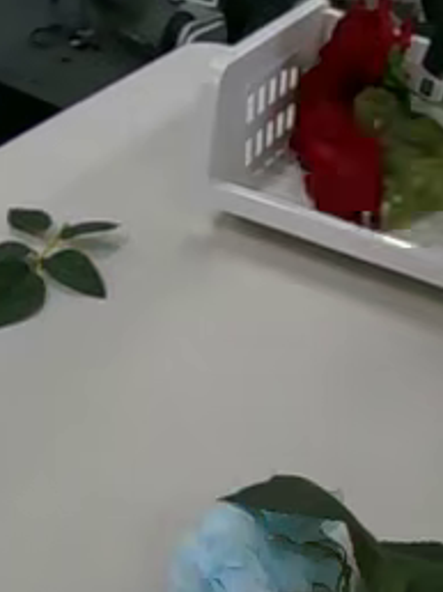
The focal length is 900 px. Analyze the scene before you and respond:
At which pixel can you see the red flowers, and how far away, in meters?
[338,113], 0.834 meters

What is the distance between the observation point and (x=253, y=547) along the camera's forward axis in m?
0.392

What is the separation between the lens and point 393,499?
0.533 meters

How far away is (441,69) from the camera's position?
71.0 centimetres

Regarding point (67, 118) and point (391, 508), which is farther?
point (67, 118)

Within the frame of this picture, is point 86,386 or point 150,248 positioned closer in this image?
point 86,386

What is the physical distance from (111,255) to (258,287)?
0.376 ft

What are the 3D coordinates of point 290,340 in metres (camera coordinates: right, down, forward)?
(0.050, 0.033, 0.660)

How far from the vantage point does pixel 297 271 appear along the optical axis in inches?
29.06

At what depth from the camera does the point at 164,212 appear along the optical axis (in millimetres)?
787

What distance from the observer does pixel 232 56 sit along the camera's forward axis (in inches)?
30.15

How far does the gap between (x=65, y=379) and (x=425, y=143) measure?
423 millimetres

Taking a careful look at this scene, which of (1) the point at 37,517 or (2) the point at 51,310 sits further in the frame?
(2) the point at 51,310

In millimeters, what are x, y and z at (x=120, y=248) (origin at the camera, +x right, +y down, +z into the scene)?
(-77, -34, 734)

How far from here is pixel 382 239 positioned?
2.349ft

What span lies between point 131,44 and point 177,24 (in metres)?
0.153

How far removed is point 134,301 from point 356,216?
23.1cm

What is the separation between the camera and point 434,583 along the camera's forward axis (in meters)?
0.454
